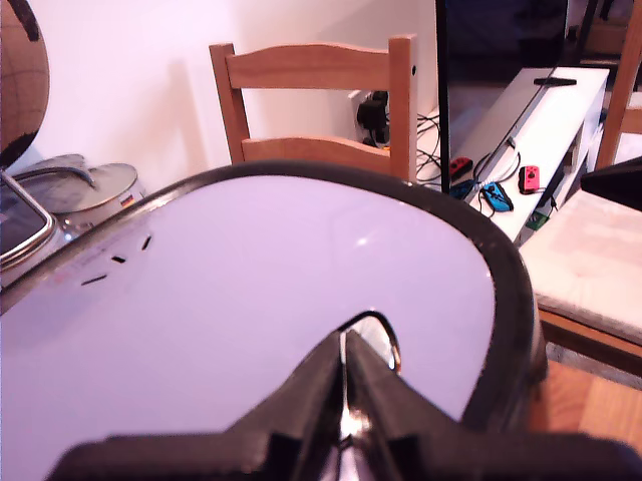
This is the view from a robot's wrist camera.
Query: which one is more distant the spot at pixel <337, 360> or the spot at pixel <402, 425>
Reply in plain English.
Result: Of the spot at pixel <337, 360> and the spot at pixel <402, 425>, the one sitting further away is the spot at pixel <337, 360>.
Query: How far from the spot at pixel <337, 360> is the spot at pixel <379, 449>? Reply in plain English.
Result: Taking depth into account, the spot at pixel <379, 449> and the spot at pixel <337, 360> are 32 mm apart.
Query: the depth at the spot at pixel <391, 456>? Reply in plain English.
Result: Seen from the camera, the spot at pixel <391, 456> lies at a depth of 71 mm.
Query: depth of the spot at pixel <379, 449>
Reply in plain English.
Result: In camera coordinates, the spot at pixel <379, 449> has a depth of 82 mm.
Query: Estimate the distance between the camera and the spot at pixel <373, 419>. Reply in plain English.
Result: The camera sees the spot at pixel <373, 419> at a depth of 85 mm.
